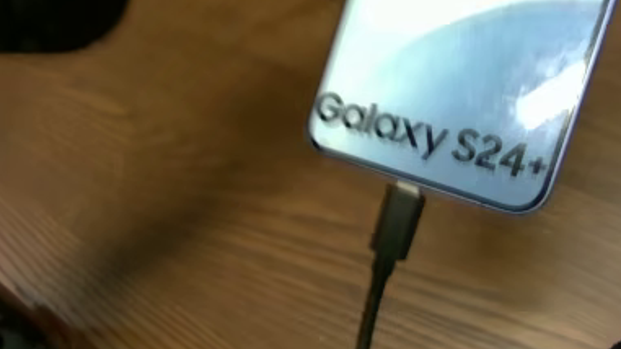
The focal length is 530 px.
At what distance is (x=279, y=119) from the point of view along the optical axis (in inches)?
17.00

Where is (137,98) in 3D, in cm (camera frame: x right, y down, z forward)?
(-16.0, -7.0, 50.5)

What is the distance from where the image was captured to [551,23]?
13.7 centimetres

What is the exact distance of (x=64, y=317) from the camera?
45.3cm

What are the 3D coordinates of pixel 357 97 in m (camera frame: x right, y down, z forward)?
(0.014, -0.023, 0.155)

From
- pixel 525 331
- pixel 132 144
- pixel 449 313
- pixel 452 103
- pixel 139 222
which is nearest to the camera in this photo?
pixel 452 103

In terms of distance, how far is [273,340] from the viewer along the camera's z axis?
37.0 cm

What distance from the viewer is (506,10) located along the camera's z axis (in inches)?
5.58

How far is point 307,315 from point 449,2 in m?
0.27

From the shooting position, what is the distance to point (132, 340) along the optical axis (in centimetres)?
41.7

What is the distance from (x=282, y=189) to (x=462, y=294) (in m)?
0.15

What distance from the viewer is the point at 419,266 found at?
0.34 m

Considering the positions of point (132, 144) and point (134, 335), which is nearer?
point (134, 335)

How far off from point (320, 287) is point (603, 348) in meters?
0.18

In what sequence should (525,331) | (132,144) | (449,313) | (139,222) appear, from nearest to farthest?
(525,331), (449,313), (139,222), (132,144)

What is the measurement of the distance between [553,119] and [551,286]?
20.9 cm

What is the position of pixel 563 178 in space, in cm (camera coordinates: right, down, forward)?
(16.1, 0.3, 32.7)

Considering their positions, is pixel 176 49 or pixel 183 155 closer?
pixel 183 155

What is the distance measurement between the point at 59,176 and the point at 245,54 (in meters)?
0.21

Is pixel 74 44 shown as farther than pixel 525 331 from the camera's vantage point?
No

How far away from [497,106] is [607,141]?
230mm

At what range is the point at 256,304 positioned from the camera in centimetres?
38.4

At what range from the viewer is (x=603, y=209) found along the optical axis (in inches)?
12.26
